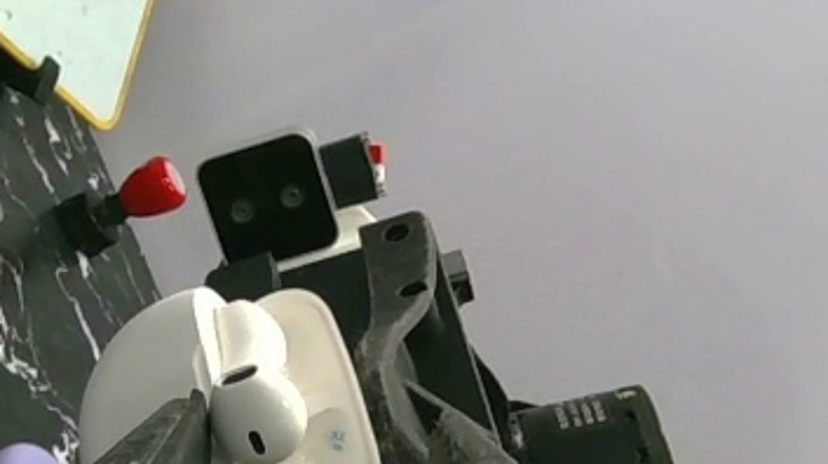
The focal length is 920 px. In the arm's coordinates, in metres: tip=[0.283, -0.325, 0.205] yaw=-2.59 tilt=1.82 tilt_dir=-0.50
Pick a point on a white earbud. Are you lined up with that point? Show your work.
White earbud: pixel (259, 413)
Spot straight below the gripper: (280, 444)
Gap right in the image ≈ -0.005 m
Gap up in the image ≈ 0.003 m
Image right, in the arm's axes = (cos(yaw), sin(yaw)) = (cos(-2.59), sin(-2.59)) = (-0.852, -0.524)
Image up, in the arm's axes = (-sin(yaw), cos(yaw)) = (0.524, -0.852)
Move = gap right × image right + gap up × image up = -0.005 × (-0.852, -0.524) + 0.003 × (0.524, -0.852) = (0.006, 0.000) m
Target = tip + move = (0.283, -0.325) + (0.006, 0.000) = (0.289, -0.325) m
Distance to move = √(0.006² + 0.000²) = 0.006 m
Lined up (within 0.02 m)? 0.006 < 0.02, so yes
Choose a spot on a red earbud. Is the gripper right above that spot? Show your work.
Red earbud: pixel (155, 190)
Spot straight below the gripper: (280, 444)
Gap right in the image ≈ -0.018 m
Gap up in the image ≈ 0.435 m
Image right, in the arm's axes = (cos(yaw), sin(yaw)) = (cos(-2.59), sin(-2.59)) = (-0.852, -0.524)
Image up, in the arm's axes = (-sin(yaw), cos(yaw)) = (0.524, -0.852)
Move = gap right × image right + gap up × image up = -0.018 × (-0.852, -0.524) + 0.435 × (0.524, -0.852) = (0.243, -0.361) m
Target = tip + move = (0.283, -0.325) + (0.243, -0.361) = (0.526, -0.686) m
Distance to move = √(0.243² + (-0.361)²) = 0.435 m
Lined up (within 0.02 m)? 0.435 ≥ 0.02, so no
